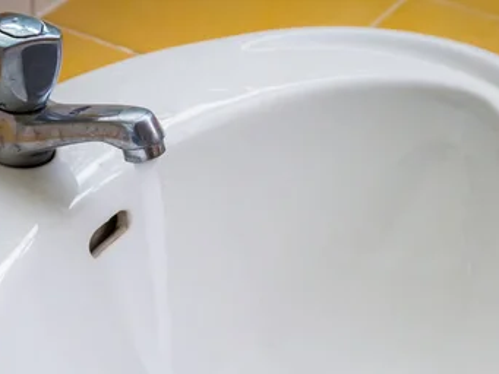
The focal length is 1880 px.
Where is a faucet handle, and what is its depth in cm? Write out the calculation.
Location: (22, 63)
Edges: (16, 113), (27, 16)
Apparent size = √((27 − 16)² + (113 − 16)²) = 98 px
True size ≈ 5.8 cm
Distance = focal length × true size / apparent size = 1880 × 5.8 / 98 = 111.3 cm
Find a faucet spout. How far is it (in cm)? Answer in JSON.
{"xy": [70, 130], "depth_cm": 113.8}
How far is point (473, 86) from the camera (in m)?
1.319
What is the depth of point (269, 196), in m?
1.310
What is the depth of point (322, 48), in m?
1.347
